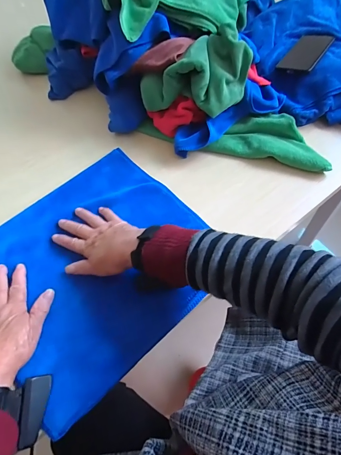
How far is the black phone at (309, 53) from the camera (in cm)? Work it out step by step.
Edges: (276, 68), (334, 37)
Physical size parallel to the image plane ≈ 14.5 cm
Apparent size = √((334 − 276)² + (68 − 37)²) = 66 px
Focal length ≈ 280 px
Distance = focal length × physical size ÷ apparent size = 280 × 14.5 ÷ 66 = 61.5 cm
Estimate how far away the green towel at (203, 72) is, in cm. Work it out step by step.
Edges: (148, 111), (246, 43)
Physical size parallel to the image plane ≈ 20.9 cm
Apparent size = √((246 − 148)² + (111 − 43)²) = 119 px
Distance = focal length × physical size ÷ apparent size = 280 × 20.9 ÷ 119 = 49.2 cm
